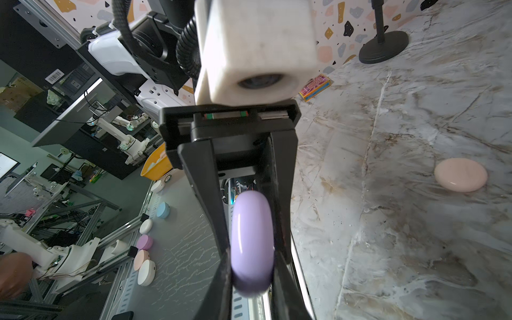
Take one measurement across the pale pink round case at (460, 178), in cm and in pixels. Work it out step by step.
Real span ≈ 4.7 cm
Edges: (459, 192), (462, 158)
Apparent span = √((462 − 459)² + (192 − 158)²) = 34 px
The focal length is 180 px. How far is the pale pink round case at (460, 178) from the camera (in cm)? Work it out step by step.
Depth = focal length × real span / apparent span = 180 × 4.7 / 34 = 24.9 cm
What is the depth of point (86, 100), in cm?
66.8
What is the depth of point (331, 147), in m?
0.42
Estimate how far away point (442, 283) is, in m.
0.21
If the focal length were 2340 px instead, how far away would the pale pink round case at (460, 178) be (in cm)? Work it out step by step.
Depth = focal length × real span / apparent span = 2340 × 4.7 / 34 = 323.5 cm
